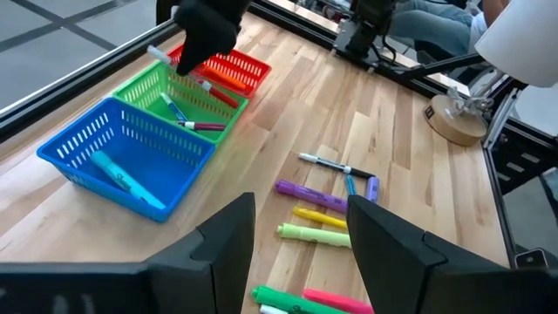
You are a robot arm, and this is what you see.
If the gripper moved sideways into the blue marker at (101,160), which side of the gripper, left or right, would trail behind the contact, as the camera sees it?
Answer:
right
If you faced the camera, which of your ears, left or right, would be farther from the blue marker at (101,160)?
Answer:
left
